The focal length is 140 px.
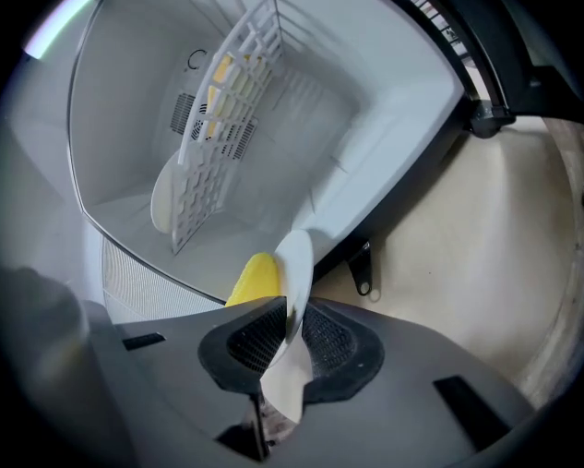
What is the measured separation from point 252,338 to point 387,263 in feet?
0.410

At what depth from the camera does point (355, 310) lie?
0.264 ft

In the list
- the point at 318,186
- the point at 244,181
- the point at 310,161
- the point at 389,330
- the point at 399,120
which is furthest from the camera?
the point at 244,181

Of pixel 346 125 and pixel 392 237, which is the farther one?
pixel 346 125

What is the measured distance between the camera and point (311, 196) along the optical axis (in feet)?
0.680

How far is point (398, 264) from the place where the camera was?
0.104 metres

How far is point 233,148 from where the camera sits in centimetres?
22.1

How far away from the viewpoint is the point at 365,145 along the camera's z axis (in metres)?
0.126

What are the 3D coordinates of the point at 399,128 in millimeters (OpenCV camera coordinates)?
(95, -92, 85)

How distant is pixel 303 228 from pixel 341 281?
8.4 centimetres

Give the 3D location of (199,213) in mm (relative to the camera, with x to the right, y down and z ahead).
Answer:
(-175, -38, 235)

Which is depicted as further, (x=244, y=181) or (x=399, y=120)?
(x=244, y=181)

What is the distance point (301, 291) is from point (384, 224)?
0.102m

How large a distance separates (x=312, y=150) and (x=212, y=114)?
0.188m

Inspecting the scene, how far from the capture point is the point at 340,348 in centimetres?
6.4

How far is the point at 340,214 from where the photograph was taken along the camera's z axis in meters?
0.126

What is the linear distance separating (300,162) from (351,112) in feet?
0.446

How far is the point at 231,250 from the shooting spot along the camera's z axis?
0.267 meters

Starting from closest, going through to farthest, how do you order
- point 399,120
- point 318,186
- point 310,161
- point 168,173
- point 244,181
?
point 399,120 → point 168,173 → point 318,186 → point 310,161 → point 244,181

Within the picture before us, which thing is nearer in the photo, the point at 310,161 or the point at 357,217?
the point at 357,217

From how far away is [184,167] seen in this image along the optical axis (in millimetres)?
119

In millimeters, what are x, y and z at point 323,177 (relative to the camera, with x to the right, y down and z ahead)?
(46, -84, 195)

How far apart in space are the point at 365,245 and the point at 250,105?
26.0cm
